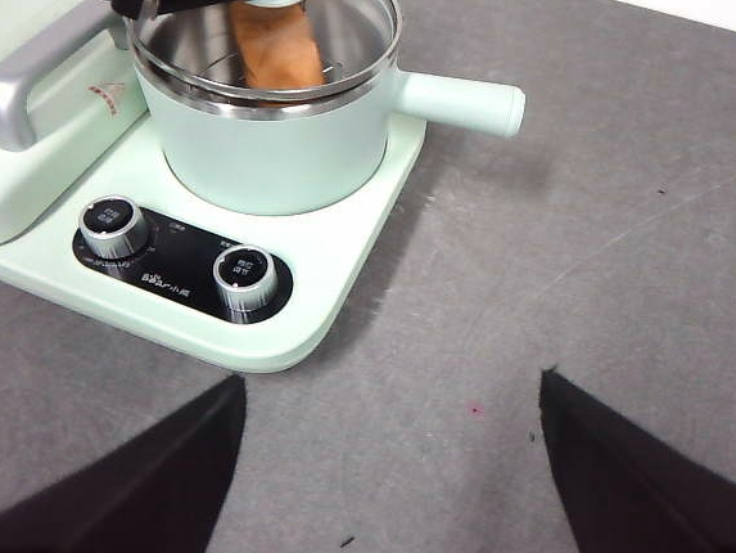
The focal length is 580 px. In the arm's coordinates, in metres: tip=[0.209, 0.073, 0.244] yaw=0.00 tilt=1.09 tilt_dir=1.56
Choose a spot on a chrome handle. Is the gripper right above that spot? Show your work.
Chrome handle: pixel (9, 84)
Where the gripper would land: below the picture
Error right in the picture ≈ -0.209 m
Error up in the picture ≈ 0.220 m
Picture right, in the arm's axes = (cos(yaw), sin(yaw)) = (cos(0.00), sin(0.00)) = (1.000, 0.000)
Picture up, in the arm's axes = (-sin(yaw), cos(yaw)) = (0.000, 1.000)
Move = error right × picture right + error up × picture up = -0.209 × (1.000, 0.000) + 0.220 × (0.000, 1.000) = (-0.209, 0.220) m
Target = tip + move = (0.209, 0.073) + (-0.209, 0.220) = (0.000, 0.293) m
Length of the move = √((-0.209)² + 0.220²) = 0.303 m
Lined up (within 0.02 m)? 0.303 ≥ 0.02, so no
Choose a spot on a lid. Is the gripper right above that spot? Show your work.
Lid: pixel (215, 54)
Where the gripper would land: below the picture
Error right in the picture ≈ -0.116 m
Error up in the picture ≈ 0.295 m
Picture right, in the arm's axes = (cos(yaw), sin(yaw)) = (cos(0.00), sin(0.00)) = (1.000, 0.000)
Picture up, in the arm's axes = (-sin(yaw), cos(yaw)) = (0.000, 1.000)
Move = error right × picture right + error up × picture up = -0.116 × (1.000, 0.000) + 0.295 × (0.000, 1.000) = (-0.116, 0.295) m
Target = tip + move = (0.209, 0.073) + (-0.116, 0.295) = (0.093, 0.368) m
Length of the move = √((-0.116)² + 0.295²) = 0.317 m
Lined up (within 0.02 m)? 0.317 ≥ 0.02, so no
